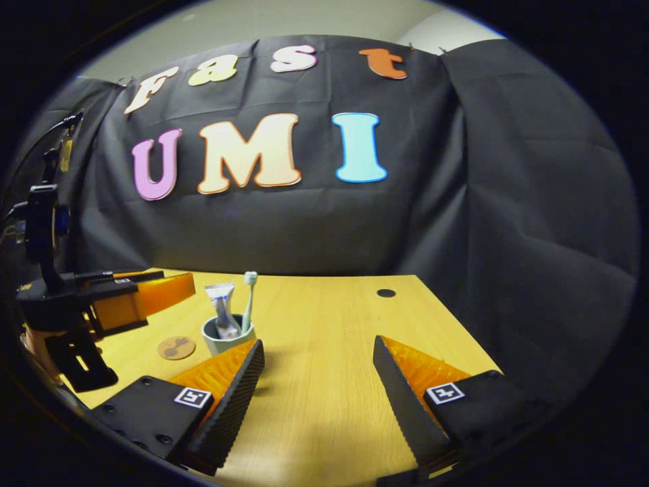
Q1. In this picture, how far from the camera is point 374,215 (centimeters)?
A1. 71.7 centimetres

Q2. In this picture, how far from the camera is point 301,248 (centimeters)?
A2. 74.3 centimetres

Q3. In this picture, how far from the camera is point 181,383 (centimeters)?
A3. 6.8 centimetres

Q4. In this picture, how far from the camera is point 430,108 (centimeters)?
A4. 59.4 centimetres

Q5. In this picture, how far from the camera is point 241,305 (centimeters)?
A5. 49.0 centimetres

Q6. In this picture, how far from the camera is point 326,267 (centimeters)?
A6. 76.3 centimetres

